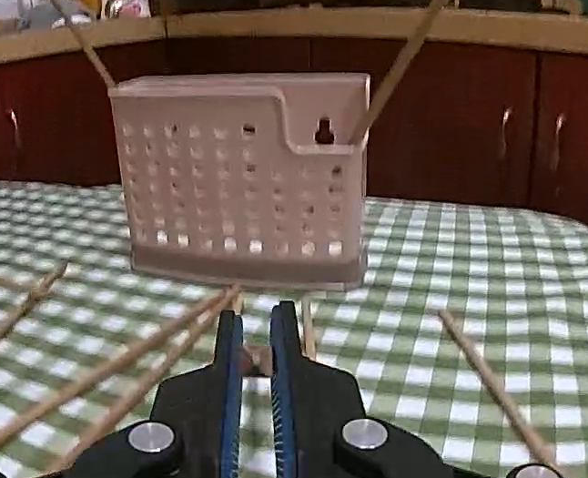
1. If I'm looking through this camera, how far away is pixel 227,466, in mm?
77 millimeters.
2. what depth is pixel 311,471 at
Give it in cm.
7.5 centimeters.
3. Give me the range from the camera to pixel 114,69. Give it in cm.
97.6 centimeters.
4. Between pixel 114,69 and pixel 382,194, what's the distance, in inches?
21.6 inches.
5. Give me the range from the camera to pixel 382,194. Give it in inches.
33.1 inches.
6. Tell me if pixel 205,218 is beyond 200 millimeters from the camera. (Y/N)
Y.
